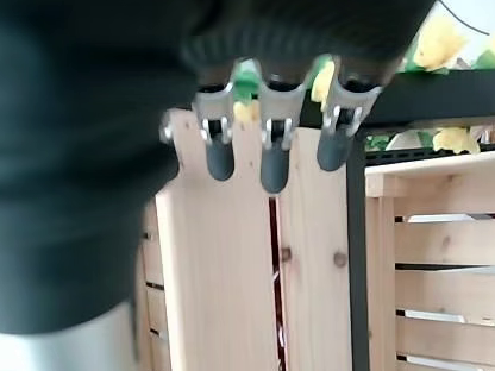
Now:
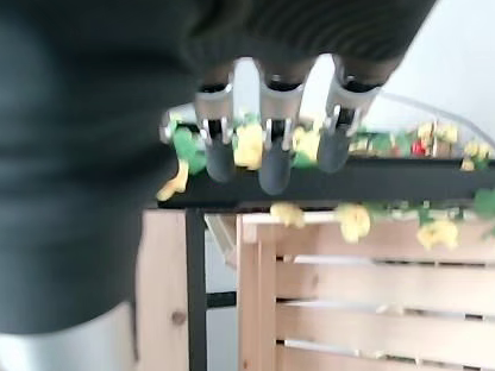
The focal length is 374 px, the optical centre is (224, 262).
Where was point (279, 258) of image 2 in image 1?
[397, 218]
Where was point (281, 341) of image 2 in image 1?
[401, 312]
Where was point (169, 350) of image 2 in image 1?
[332, 296]
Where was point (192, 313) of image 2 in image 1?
[352, 255]
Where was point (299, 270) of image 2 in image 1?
[424, 230]
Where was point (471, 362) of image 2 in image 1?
out of view
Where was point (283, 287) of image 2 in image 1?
[403, 251]
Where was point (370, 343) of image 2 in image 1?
out of view
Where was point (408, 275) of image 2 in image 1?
out of view
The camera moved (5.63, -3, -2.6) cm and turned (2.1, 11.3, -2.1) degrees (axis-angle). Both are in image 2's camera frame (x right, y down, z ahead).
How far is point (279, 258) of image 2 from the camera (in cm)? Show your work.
In image 1: (397, 218)
Lens distortion: small
Corrected for the turn = (397, 218) rotated by (-2.1, -11.3, 2.1) degrees = (315, 239)
Shift in x = 315 - 279 = 36 px
Pixels from centre = 315 - 224 = 91 px
Depth = (focal length * move right - pixels from centre * move ahead) / shift = (374 * 5.63 - 91 * (-2.6)) / 36 = (2105.62 - (-236.6)) / 36 = 2342.22 / 36 = 65.1 cm
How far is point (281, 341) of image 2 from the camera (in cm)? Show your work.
In image 1: (401, 312)
Lens distortion: small
Corrected for the turn = (401, 312) rotated by (-2.1, -11.3, 2.1) degrees = (316, 327)
Shift in x = 316 - 281 = 35 px
Pixels from centre = 316 - 224 = 92 px
Depth = (focal length * move right - pixels from centre * move ahead) / shift = (374 * 5.63 - 92 * (-2.6)) / 35 = (2105.62 - (-239.2)) / 35 = 2344.82 / 35 = 67.0 cm
